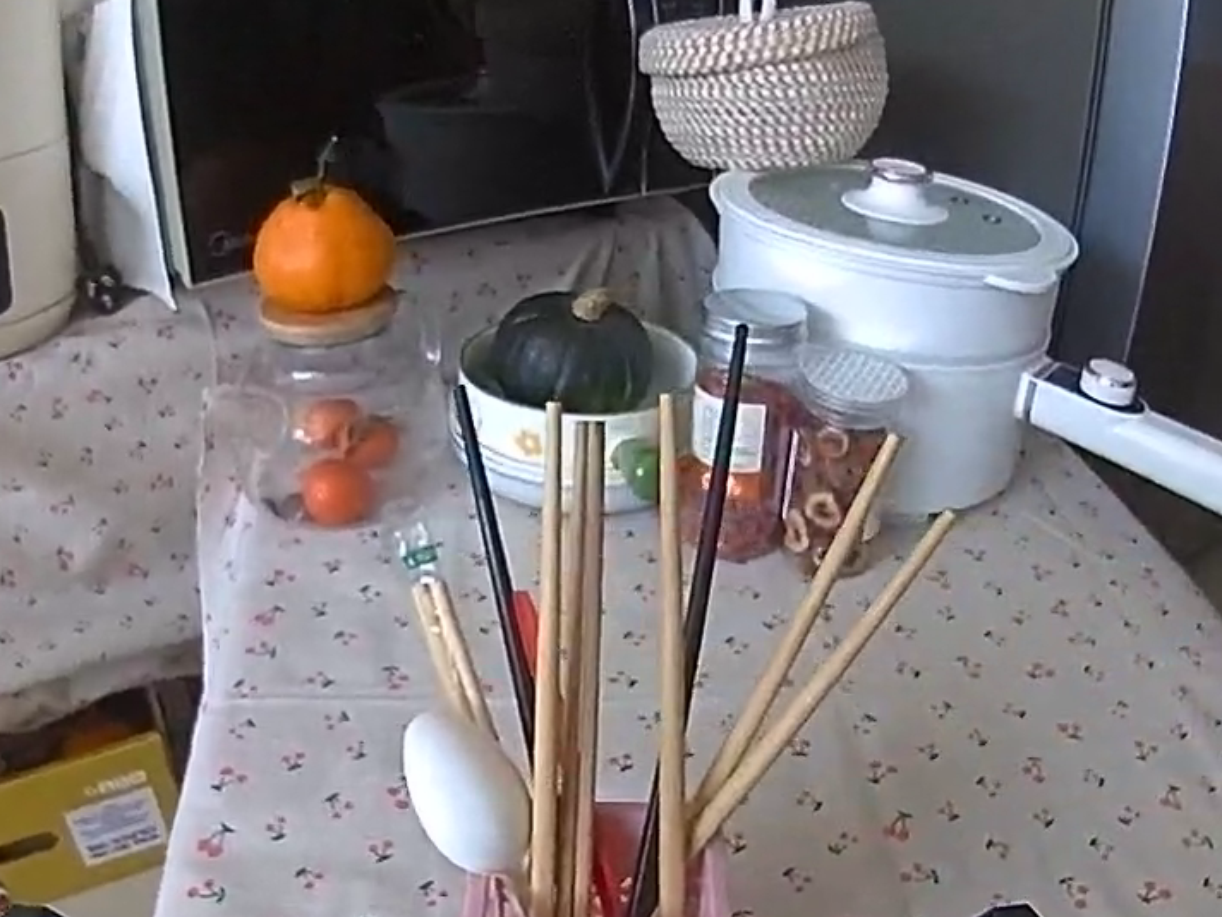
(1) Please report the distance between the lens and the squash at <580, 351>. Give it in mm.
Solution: Looking through the camera, the squash at <580, 351> is about 625 mm away.
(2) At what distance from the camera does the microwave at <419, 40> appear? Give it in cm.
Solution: In this image, the depth of the microwave at <419, 40> is roughly 65.0 cm.
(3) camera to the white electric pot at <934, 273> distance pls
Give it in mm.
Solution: From where the picture was taken, the white electric pot at <934, 273> is about 529 mm away.
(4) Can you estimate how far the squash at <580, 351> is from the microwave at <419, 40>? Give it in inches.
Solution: The straight-line distance between the microwave at <419, 40> and the squash at <580, 351> is 10.3 in.
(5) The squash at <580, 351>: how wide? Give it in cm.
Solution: The real-world width of the squash at <580, 351> is close to 10.0 cm.
